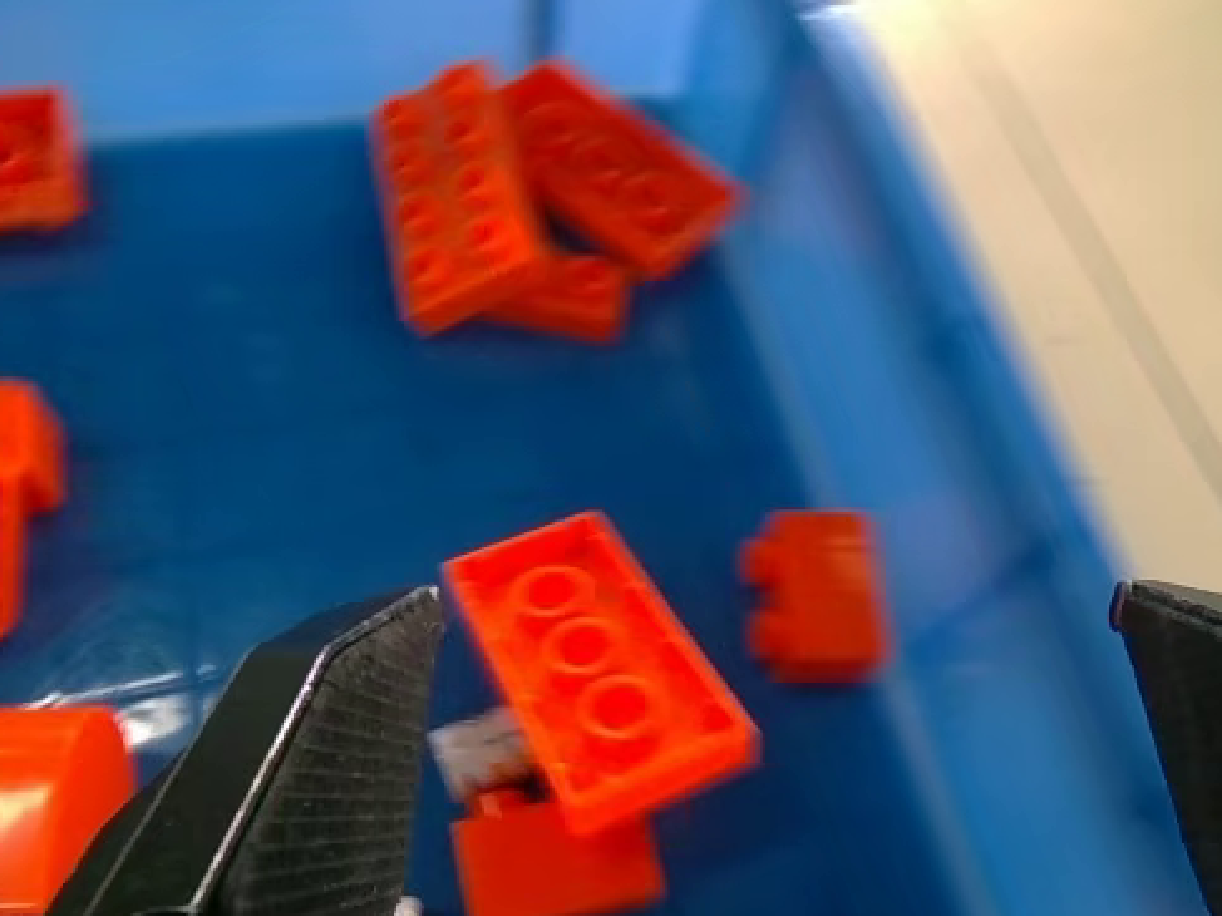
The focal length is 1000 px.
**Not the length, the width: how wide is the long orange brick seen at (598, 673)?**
Probably around 3 cm.

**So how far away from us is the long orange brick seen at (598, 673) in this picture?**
16 cm.

